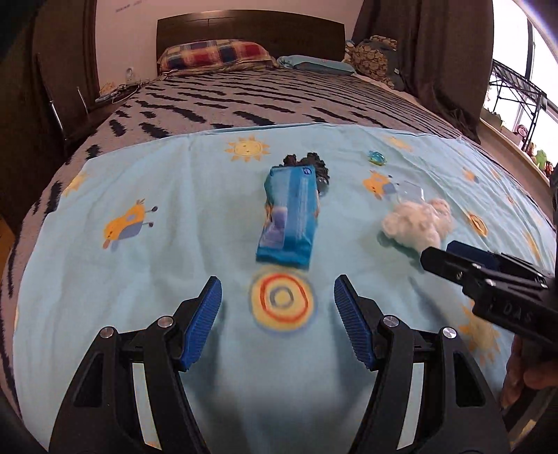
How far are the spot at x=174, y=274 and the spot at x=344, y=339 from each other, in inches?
5.0 in.
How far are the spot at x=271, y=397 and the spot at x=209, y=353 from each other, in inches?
1.8 in.
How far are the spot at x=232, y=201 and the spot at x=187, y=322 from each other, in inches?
5.7 in.
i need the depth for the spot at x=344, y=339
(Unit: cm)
11.9 cm.
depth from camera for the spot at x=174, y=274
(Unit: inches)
5.7 in.
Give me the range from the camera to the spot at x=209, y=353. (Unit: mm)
109 mm.
